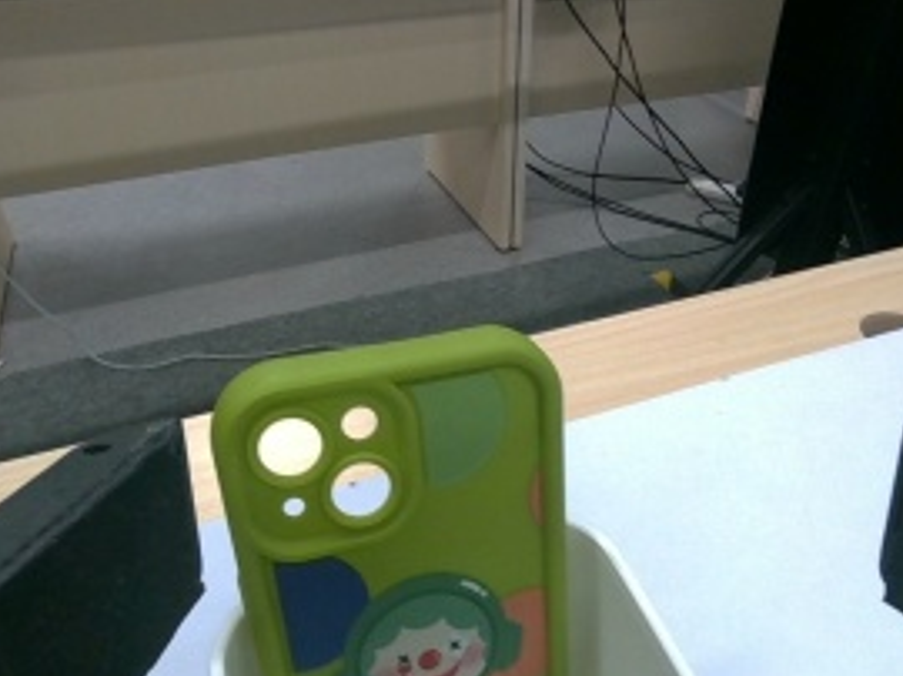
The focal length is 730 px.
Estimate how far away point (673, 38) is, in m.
1.61
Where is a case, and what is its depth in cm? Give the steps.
Position in the image: (526, 493)
Opposite edges: (238, 565), (563, 557)
Span in pixels = √((563 - 238)² + (565 - 557)²) = 325 px
Actual span ≈ 7.6 cm
Distance from the camera = focal length × actual span / span in pixels = 730 × 7.6 / 325 = 17.1 cm
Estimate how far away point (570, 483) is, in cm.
33.1
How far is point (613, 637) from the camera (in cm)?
18.5
